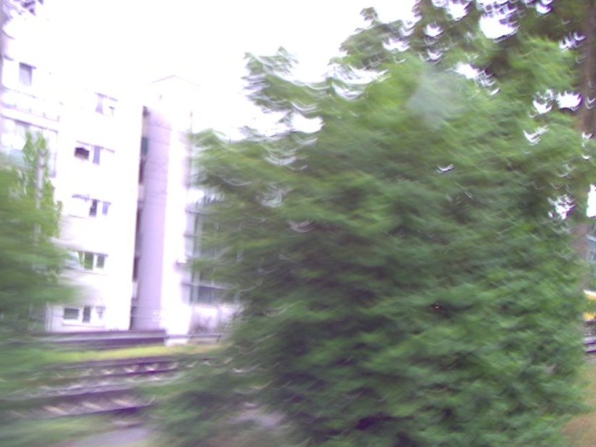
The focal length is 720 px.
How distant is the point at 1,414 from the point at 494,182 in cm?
642

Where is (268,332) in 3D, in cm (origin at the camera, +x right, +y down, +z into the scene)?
(-20, 74, 519)

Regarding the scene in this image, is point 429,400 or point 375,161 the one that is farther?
point 429,400

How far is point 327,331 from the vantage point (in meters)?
5.48

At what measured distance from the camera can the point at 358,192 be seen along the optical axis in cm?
540

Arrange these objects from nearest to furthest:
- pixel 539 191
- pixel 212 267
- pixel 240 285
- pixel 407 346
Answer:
pixel 407 346, pixel 212 267, pixel 240 285, pixel 539 191

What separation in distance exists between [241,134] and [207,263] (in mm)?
1020

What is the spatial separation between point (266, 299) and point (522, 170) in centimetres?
245

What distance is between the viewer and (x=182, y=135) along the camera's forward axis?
19.9 ft

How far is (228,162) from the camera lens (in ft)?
17.1

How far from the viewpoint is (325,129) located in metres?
5.23

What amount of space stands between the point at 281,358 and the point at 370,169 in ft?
4.78

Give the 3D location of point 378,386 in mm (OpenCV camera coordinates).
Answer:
(563, 1138, 5399)

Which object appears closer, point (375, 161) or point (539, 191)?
point (375, 161)

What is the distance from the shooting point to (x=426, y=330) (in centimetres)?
515

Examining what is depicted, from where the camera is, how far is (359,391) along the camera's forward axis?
550cm

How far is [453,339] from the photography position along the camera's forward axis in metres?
5.35

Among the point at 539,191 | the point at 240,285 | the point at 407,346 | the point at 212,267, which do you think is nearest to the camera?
the point at 407,346

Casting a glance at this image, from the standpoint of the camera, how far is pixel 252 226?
16.9 ft

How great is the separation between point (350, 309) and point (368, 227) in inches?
28.3

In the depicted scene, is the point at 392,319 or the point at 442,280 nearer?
the point at 392,319

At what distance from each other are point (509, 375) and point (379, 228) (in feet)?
6.53

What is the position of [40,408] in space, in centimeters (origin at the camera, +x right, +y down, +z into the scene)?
(-350, 244, 938)
